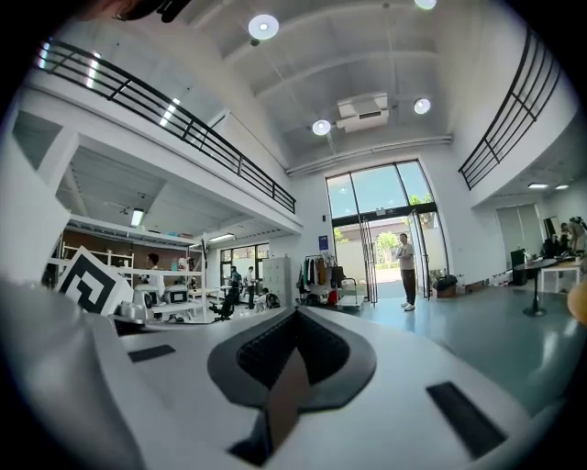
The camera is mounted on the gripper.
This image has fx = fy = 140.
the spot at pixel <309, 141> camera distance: 14.6 feet
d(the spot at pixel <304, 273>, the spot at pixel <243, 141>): 12.6 feet
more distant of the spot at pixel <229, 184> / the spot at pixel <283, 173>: The spot at pixel <283, 173>
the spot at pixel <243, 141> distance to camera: 9.5 feet
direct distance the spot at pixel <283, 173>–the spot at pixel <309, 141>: 5.1 feet
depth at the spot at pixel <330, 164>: 14.1 feet
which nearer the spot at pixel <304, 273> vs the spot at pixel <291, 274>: The spot at pixel <304, 273>
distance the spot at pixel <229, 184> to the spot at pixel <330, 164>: 11.7 feet
